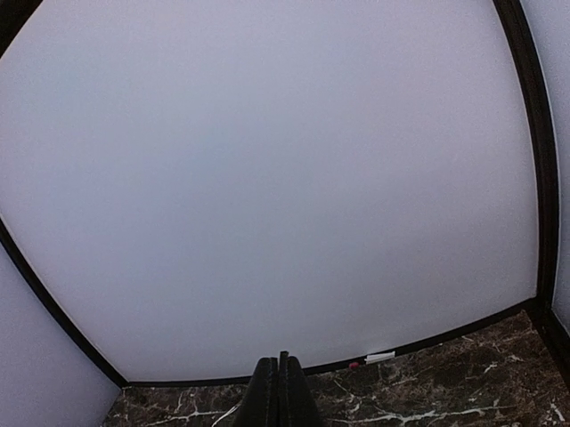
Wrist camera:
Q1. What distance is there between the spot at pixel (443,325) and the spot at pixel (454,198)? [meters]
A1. 0.275 m

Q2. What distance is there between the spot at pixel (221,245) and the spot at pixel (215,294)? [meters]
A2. 0.119 m

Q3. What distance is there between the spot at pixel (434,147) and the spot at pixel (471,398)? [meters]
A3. 0.411 m

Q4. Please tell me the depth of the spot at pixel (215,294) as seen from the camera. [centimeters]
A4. 57.6 cm

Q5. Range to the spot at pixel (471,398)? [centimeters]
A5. 36.5 cm

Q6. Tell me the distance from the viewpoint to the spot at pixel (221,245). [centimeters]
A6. 52.4 cm

